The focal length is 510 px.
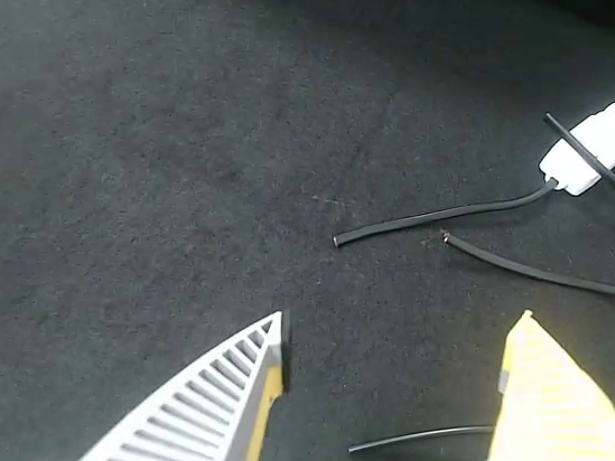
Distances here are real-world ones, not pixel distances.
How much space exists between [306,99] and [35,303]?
173mm

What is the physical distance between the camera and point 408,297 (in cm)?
23.4

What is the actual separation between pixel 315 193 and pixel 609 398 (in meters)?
0.163

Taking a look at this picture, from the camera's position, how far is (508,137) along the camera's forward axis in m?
0.298

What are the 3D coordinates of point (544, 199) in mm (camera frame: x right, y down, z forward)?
(129, -17, 277)

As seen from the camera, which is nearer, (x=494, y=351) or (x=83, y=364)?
(x=83, y=364)

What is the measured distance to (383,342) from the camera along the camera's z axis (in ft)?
0.725

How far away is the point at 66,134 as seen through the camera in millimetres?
257

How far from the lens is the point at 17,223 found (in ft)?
0.748

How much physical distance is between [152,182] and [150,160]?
0.55 inches

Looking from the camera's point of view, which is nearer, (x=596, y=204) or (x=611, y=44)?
(x=596, y=204)

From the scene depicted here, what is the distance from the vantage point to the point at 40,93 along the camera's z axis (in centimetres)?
26.8

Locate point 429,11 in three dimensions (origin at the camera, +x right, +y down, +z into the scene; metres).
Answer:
(0.084, -0.150, 0.352)

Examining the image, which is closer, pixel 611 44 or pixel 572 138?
pixel 572 138

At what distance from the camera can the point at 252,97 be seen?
0.941ft

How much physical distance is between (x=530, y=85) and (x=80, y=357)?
0.298 meters

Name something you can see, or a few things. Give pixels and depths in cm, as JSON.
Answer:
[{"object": "black cloth tabletop", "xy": [137, 141], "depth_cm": 26.0}]

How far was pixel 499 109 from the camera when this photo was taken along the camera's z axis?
1.015 ft
